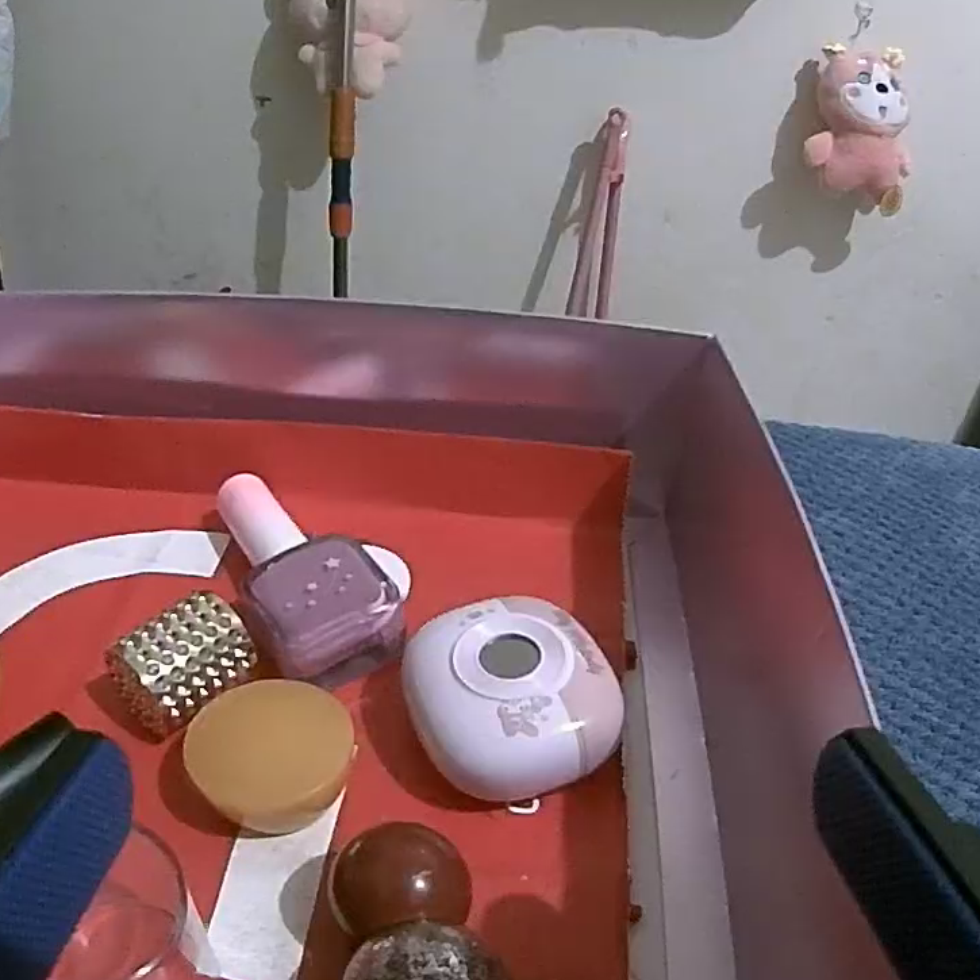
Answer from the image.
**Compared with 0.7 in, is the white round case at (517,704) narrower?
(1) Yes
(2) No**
(2)

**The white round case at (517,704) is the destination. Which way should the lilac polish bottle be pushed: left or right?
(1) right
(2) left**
(1)

